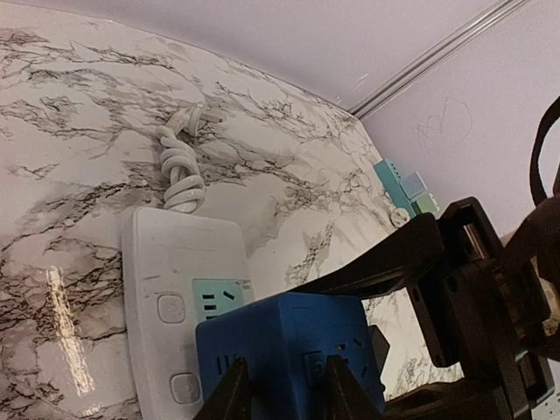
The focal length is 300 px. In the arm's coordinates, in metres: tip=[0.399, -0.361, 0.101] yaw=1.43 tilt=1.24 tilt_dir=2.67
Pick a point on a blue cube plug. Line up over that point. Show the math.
Blue cube plug: pixel (286, 332)
Going straight down, the gripper lands at: (288, 369)
Gap right in the image ≈ -0.007 m
Gap up in the image ≈ 0.011 m
Image right, in the arm's axes = (cos(yaw), sin(yaw)) = (cos(1.43), sin(1.43)) = (0.140, 0.990)
Image up, in the arm's axes = (-sin(yaw), cos(yaw)) = (-0.990, 0.140)
Move = gap right × image right + gap up × image up = -0.007 × (0.140, 0.990) + 0.011 × (-0.990, 0.140) = (-0.012, -0.005) m
Target = tip + move = (0.399, -0.361) + (-0.012, -0.005) = (0.387, -0.366) m
Length of the move = √((-0.012)² + (-0.005)²) = 0.013 m
Already lined up (within 0.02 m)? 0.013 < 0.02, so yes
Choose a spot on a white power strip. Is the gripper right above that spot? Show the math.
White power strip: pixel (171, 248)
Going straight down, the gripper lands at: (288, 369)
Gap right in the image ≈ -0.028 m
Gap up in the image ≈ 0.069 m
Image right, in the arm's axes = (cos(yaw), sin(yaw)) = (cos(1.43), sin(1.43)) = (0.140, 0.990)
Image up, in the arm's axes = (-sin(yaw), cos(yaw)) = (-0.990, 0.140)
Move = gap right × image right + gap up × image up = -0.028 × (0.140, 0.990) + 0.069 × (-0.990, 0.140) = (-0.072, -0.018) m
Target = tip + move = (0.399, -0.361) + (-0.072, -0.018) = (0.327, -0.379) m
Length of the move = √((-0.072)² + (-0.018)²) = 0.074 m
Lined up (within 0.02 m)? 0.074 ≥ 0.02, so no
